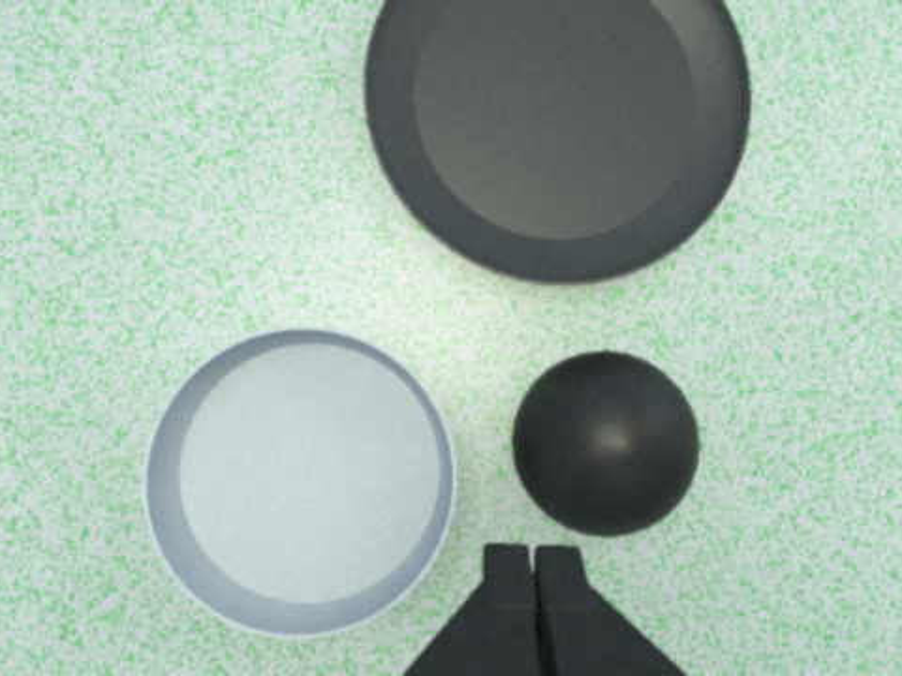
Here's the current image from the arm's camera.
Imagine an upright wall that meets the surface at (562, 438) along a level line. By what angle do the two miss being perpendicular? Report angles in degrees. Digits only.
38
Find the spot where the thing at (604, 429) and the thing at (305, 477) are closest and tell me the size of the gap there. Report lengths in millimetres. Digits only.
18
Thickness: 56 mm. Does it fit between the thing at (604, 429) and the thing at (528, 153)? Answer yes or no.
no
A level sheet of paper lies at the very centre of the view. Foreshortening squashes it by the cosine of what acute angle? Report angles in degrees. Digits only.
5
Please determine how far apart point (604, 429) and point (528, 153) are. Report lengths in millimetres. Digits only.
107
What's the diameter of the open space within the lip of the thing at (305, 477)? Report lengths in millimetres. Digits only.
89
